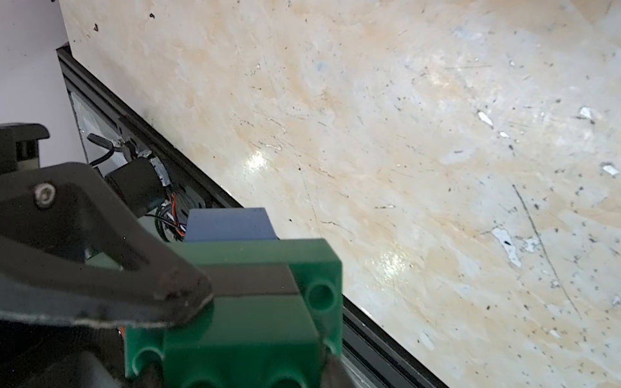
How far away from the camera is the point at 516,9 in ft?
0.619

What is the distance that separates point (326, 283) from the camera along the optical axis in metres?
0.126

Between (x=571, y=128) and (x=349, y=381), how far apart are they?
16.0 centimetres

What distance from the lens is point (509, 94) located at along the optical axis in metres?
0.208

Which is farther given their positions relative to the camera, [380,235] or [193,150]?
[193,150]

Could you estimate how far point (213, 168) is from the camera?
1.427 feet

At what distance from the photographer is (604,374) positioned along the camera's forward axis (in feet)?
0.816

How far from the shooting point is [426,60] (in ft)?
0.738

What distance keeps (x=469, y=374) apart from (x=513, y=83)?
189mm

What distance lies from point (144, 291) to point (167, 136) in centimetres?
42.0

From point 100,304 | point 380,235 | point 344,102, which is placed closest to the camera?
point 100,304

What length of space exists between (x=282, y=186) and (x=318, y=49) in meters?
0.128

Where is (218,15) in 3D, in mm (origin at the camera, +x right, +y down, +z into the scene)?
(-72, -130, 317)

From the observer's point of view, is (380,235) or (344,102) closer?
(344,102)

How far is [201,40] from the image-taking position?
13.61 inches

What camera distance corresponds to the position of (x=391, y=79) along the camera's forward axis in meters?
0.244

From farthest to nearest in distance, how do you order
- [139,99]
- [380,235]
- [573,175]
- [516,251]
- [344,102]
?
1. [139,99]
2. [380,235]
3. [344,102]
4. [516,251]
5. [573,175]

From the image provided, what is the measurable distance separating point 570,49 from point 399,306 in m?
0.197

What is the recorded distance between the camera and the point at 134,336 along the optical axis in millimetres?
99

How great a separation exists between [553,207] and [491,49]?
0.242ft

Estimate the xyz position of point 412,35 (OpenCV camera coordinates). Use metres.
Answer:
(0.050, -0.076, 0.224)

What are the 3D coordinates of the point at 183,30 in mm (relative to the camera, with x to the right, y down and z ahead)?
(-114, -135, 357)

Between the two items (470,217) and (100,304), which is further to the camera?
(470,217)
